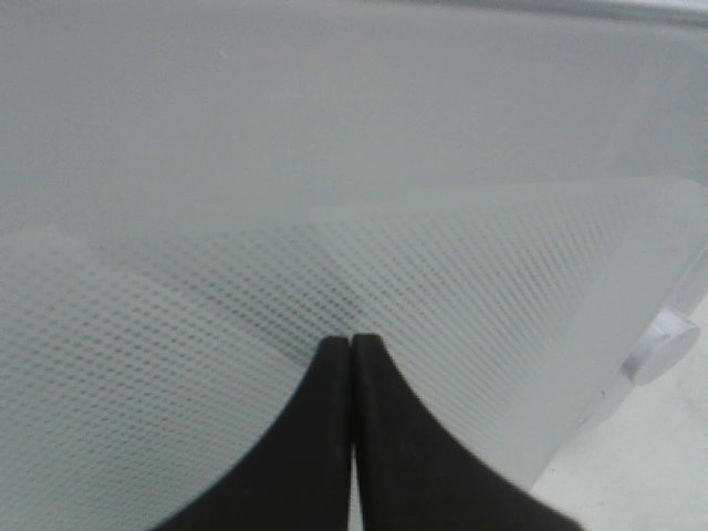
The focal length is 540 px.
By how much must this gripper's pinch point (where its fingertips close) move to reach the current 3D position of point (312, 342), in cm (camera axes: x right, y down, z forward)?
(-1.0, -0.7, 1.4)

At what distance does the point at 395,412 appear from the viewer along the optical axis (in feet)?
0.281

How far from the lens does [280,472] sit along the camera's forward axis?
0.070 meters

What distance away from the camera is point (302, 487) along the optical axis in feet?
0.219

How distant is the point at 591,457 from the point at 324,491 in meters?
0.326

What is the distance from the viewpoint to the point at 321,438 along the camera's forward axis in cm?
7.9

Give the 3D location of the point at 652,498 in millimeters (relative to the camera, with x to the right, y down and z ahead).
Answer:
(175, 150, 321)

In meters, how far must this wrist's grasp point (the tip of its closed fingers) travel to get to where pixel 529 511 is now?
0.064

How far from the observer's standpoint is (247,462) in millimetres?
73

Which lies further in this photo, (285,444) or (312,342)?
(312,342)

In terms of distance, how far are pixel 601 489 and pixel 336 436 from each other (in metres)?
0.303

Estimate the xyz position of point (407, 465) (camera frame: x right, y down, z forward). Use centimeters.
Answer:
(0.7, 2.9, 7.1)

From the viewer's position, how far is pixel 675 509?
1.039 ft

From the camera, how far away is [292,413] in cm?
8.6

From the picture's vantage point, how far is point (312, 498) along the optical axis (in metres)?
0.064

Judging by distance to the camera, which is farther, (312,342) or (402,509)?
(312,342)

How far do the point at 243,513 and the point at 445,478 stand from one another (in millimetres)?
24

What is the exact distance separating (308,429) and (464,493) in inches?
1.03

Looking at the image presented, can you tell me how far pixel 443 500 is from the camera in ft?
0.205

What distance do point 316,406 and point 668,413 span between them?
0.376 m

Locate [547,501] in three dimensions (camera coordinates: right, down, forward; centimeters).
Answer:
(10.7, 14.3, 30.2)

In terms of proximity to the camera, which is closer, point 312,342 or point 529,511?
point 529,511
